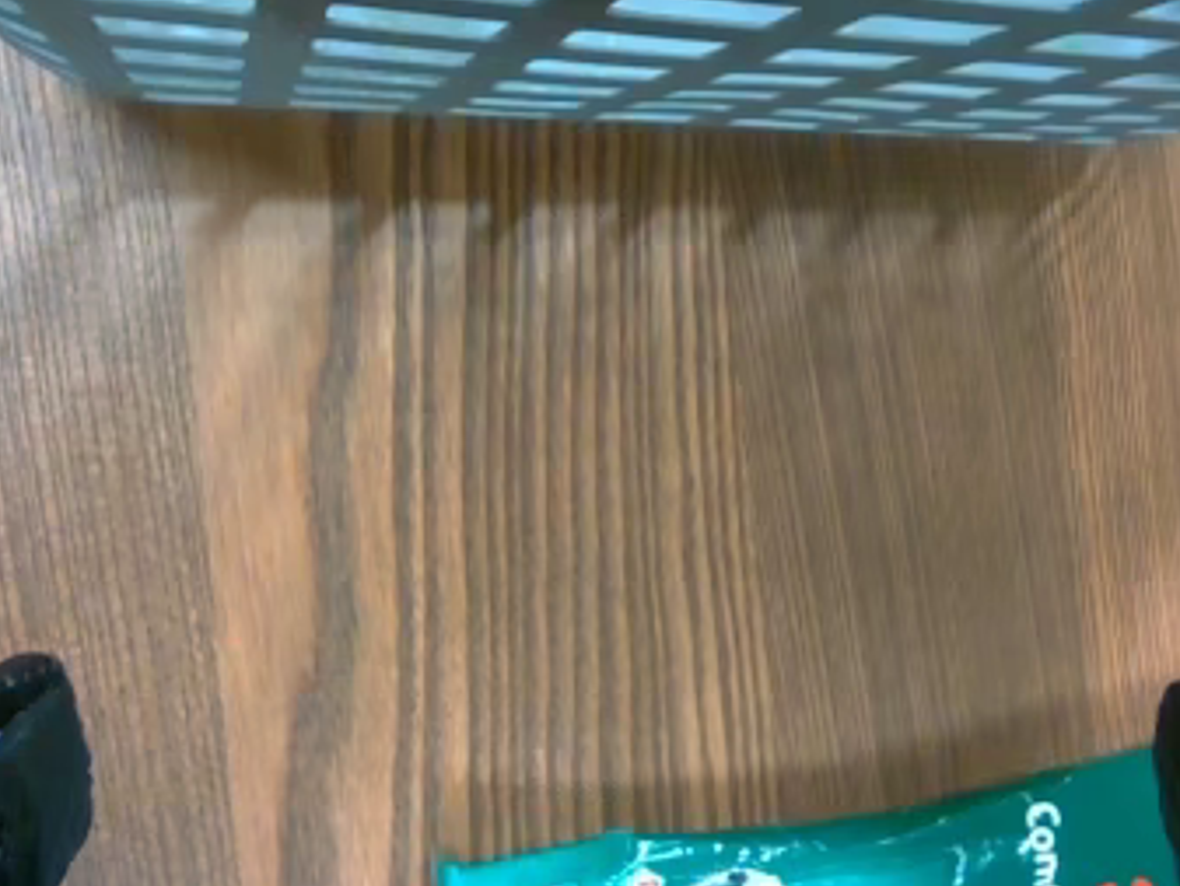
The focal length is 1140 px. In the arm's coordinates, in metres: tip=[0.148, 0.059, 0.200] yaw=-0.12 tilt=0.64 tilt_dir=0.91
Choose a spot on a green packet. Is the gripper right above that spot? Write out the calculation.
Green packet: pixel (1027, 863)
Going straight down, the gripper lands at: (330, 508)
Gap right in the picture ≈ 0.207 m
Gap up in the picture ≈ -0.111 m
Picture right, in the arm's axes = (cos(yaw), sin(yaw)) = (cos(-0.12), sin(-0.12)) = (0.993, -0.120)
Picture up, in the arm's axes = (-sin(yaw), cos(yaw)) = (0.120, 0.993)
Move = gap right · picture right + gap up · picture up = 0.207 · (0.993, -0.120) + (-0.111) · (0.120, 0.993) = (0.192, -0.135) m
New position = tip + move = (0.148, 0.059) + (0.192, -0.135) = (0.340, -0.076) m
Length of the move = √(0.192² + (-0.135)²) = 0.235 m
Lined up (within 0.02 m)? 0.235 ≥ 0.02, so no
